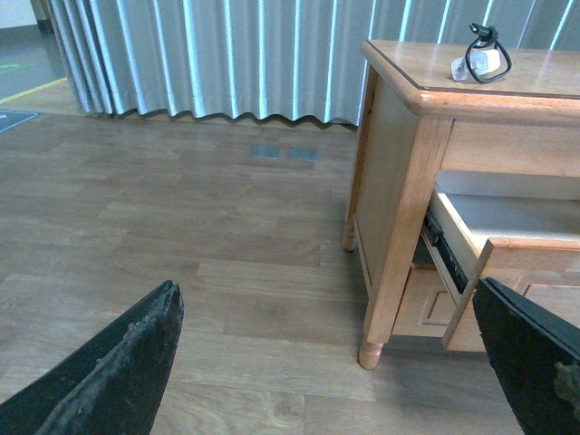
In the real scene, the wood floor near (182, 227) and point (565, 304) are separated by 924 millimetres, point to point.
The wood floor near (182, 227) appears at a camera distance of 1062 millimetres.
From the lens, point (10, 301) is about 797 millimetres away.
